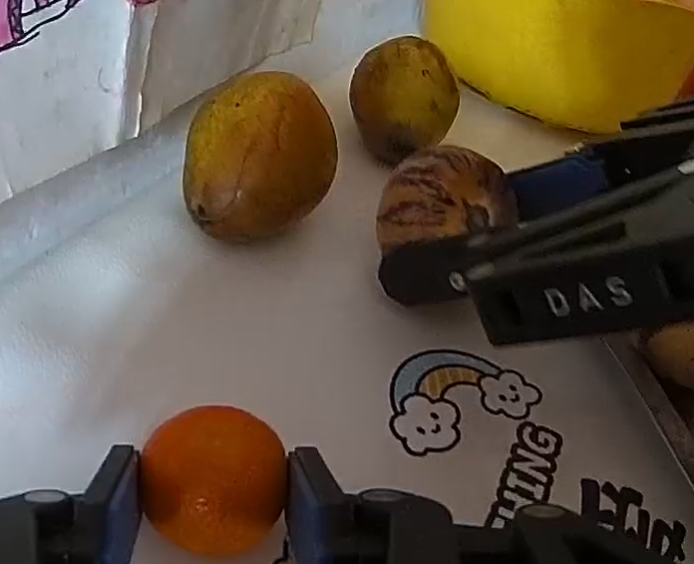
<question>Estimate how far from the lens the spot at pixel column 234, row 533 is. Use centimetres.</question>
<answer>13.9 cm.</answer>
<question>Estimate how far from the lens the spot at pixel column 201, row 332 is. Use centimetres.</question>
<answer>21.6 cm.</answer>
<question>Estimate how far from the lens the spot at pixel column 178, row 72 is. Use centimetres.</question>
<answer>24.8 cm.</answer>
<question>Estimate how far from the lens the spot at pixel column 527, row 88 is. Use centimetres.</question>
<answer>40.1 cm.</answer>
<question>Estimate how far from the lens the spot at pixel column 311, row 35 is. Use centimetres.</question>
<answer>37.5 cm.</answer>
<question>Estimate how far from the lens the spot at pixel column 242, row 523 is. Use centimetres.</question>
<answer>13.8 cm.</answer>
